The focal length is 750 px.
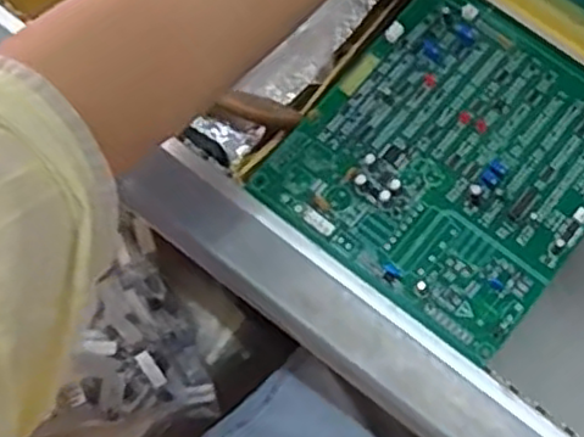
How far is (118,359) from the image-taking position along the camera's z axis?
24.03 inches

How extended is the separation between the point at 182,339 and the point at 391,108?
11.24 inches

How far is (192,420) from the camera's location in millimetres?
663

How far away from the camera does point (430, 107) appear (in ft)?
1.521

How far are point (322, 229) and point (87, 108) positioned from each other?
135 mm

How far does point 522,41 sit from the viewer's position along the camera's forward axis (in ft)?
1.528

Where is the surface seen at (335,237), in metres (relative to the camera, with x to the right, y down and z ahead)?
(0.028, 0.012, 0.448)

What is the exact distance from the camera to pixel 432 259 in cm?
43.2

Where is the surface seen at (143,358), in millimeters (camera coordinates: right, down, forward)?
(-107, 109, 618)

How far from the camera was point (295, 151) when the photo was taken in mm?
470

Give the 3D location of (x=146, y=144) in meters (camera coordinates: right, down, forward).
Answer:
(-0.070, -0.037, 0.426)

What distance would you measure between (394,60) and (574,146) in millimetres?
125

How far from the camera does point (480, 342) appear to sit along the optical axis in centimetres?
41.3

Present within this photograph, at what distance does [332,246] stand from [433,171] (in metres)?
0.075

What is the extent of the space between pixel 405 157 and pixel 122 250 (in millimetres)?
271

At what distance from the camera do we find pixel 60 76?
39.5 cm

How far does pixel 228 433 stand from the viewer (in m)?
0.590
